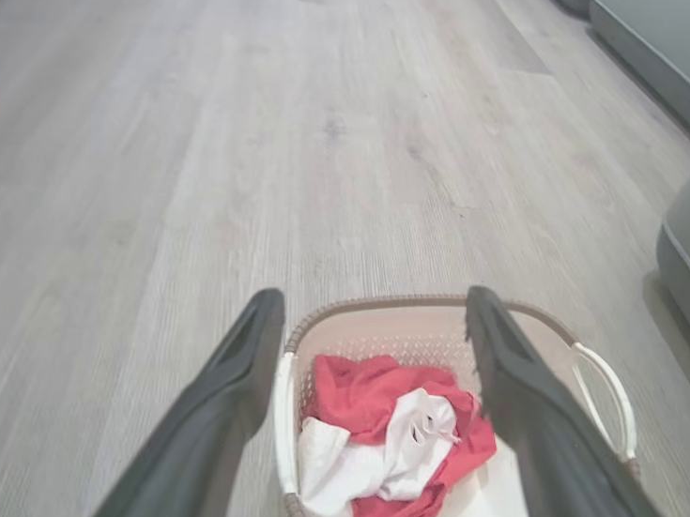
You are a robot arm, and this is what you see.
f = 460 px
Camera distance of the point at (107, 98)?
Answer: 37.2 in
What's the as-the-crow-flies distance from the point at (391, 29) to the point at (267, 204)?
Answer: 35.4 in
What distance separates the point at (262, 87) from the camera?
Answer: 40.8 in
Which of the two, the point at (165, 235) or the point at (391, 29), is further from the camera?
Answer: The point at (391, 29)
